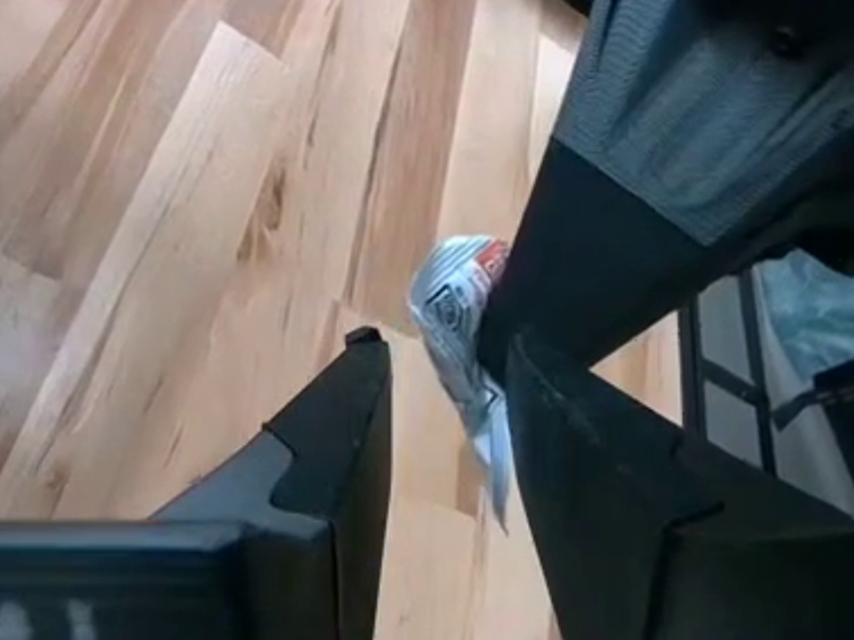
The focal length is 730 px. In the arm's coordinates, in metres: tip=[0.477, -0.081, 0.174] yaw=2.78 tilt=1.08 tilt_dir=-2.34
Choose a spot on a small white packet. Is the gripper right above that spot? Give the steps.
Small white packet: at (464, 342)
Spot straight below the gripper: (103, 551)
Error right in the image ≈ 0.006 m
Error up in the image ≈ 0.008 m
Image right, in the arm's axes = (cos(yaw), sin(yaw)) = (cos(2.78), sin(2.78)) = (-0.935, 0.354)
Image up, in the arm's axes = (-sin(yaw), cos(yaw)) = (-0.354, -0.935)
Move = error right × image right + error up × image up = 0.006 × (-0.935, 0.354) + 0.008 × (-0.354, -0.935) = (-0.008, -0.005) m
Target = tip + move = (0.477, -0.081) + (-0.008, -0.005) = (0.469, -0.086) m
Distance to move = √((-0.008)² + (-0.005)²) = 0.009 m
Lined up (within 0.02 m)? 0.009 < 0.02, so yes
